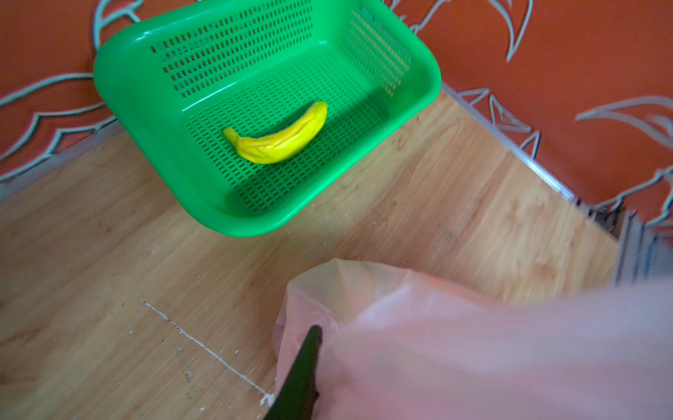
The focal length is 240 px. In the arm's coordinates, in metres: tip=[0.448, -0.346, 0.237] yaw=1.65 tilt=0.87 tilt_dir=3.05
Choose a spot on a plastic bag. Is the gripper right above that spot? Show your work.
Plastic bag: pixel (393, 366)
Where the gripper would land: (305, 316)
Error right in the picture: about 0.035 m
Error up in the picture: about -0.017 m
Picture right, in the arm's axes = (cos(yaw), sin(yaw)) = (cos(1.65), sin(1.65)) = (-0.079, 0.997)
Picture up, in the arm's axes = (-sin(yaw), cos(yaw)) = (-0.997, -0.079)
Move = error right * picture right + error up * picture up = 0.035 * (-0.079, 0.997) + (-0.017) * (-0.997, -0.079) = (0.014, 0.036) m
New position = tip + move = (0.448, -0.346) + (0.014, 0.036) = (0.462, -0.310) m
Distance to move = sqrt(0.014^2 + 0.036^2) = 0.039 m
Lined up (within 0.02 m)? 0.039 >= 0.02, so no
